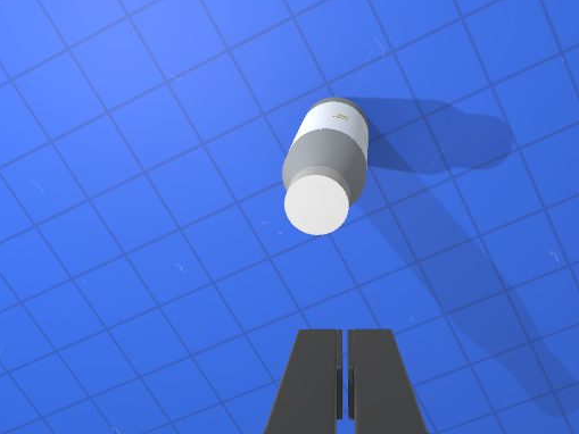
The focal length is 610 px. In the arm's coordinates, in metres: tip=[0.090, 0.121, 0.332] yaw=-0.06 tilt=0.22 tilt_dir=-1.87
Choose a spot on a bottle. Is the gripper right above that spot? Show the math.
Bottle: pixel (325, 166)
Spot straight below the gripper: (367, 77)
Gap right in the image: about -0.018 m
Gap up in the image: about -0.022 m
Image right, in the arm's axes = (cos(yaw), sin(yaw)) = (cos(-0.06), sin(-0.06)) = (0.998, -0.060)
Image up, in the arm's axes = (-sin(yaw), cos(yaw)) = (0.060, 0.998)
Move = gap right * image right + gap up * image up = -0.018 * (0.998, -0.060) + (-0.022) * (0.060, 0.998) = (-0.019, -0.021) m
Target = tip + move = (0.090, 0.121) + (-0.019, -0.021) = (0.071, 0.100) m
Distance to move = sqrt((-0.019)^2 + (-0.021)^2) = 0.028 m
Lined up (within 0.02 m)? 0.028 >= 0.02, so no
